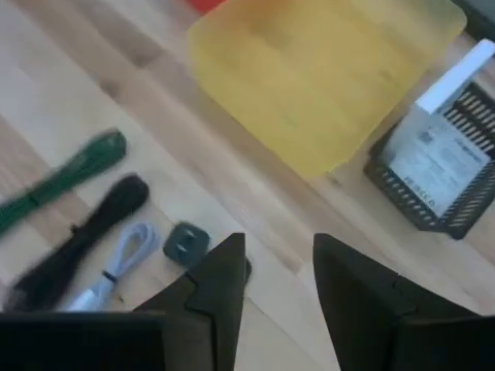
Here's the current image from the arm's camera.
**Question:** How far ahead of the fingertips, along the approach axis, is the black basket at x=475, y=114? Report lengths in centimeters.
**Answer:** 27.1

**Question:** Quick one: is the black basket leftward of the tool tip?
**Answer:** No

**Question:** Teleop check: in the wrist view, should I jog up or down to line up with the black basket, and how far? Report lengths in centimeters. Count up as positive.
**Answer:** 0.3

